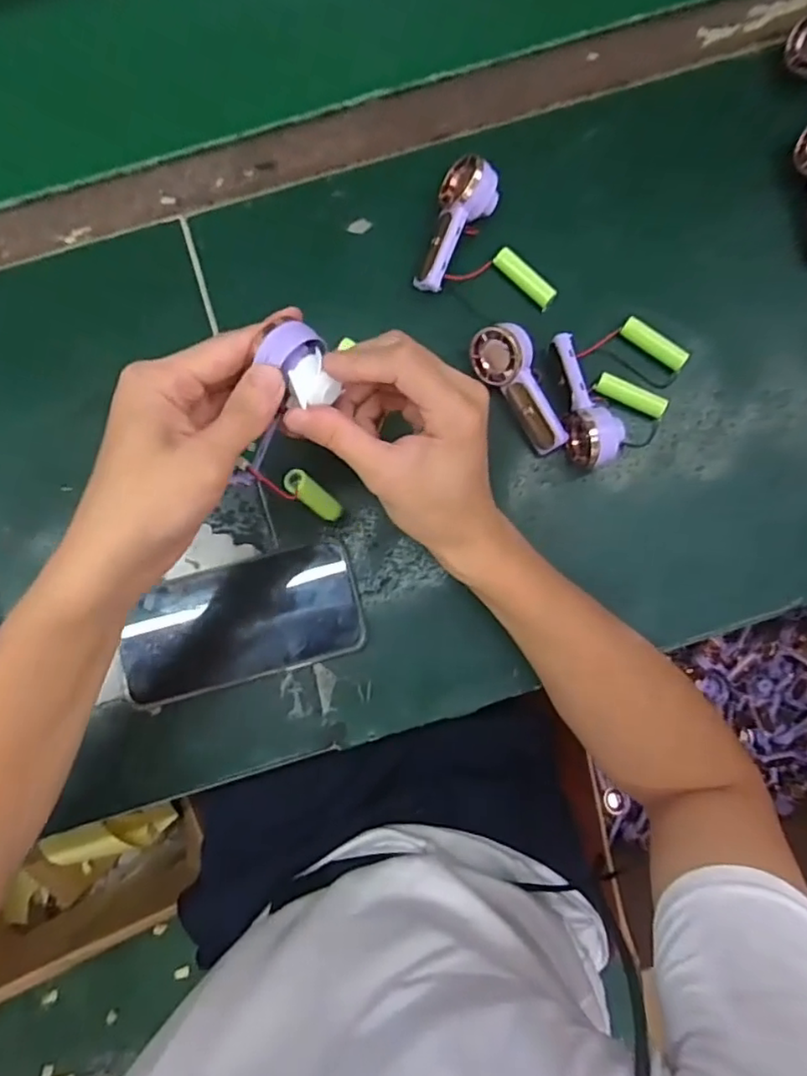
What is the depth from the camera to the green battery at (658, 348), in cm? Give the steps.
Opposite edges: (623, 323), (684, 365)
Physical size across the view ~ 5.2 cm
Size in the image = sqrt((684 - 623)**2 + (365 - 323)**2) = 74 px
Focal length ~ 630 px
Distance = focal length * physical size / size in the image = 630 * 5.2 / 74 = 44.3 cm
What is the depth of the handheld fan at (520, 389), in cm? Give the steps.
Opposite edges: (490, 325), (542, 456)
Physical size across the view ~ 9.7 cm
Size in the image = sqrt((542 - 490)**2 + (456 - 325)**2) = 141 px
Distance = focal length * physical size / size in the image = 630 * 9.7 / 141 = 43.3 cm
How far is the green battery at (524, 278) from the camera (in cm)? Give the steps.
Opposite edges: (497, 252), (551, 302)
Physical size across the view ~ 5.3 cm
Size in the image = sqrt((551 - 497)**2 + (302 - 252)**2) = 74 px
Distance = focal length * physical size / size in the image = 630 * 5.3 / 74 = 45.1 cm
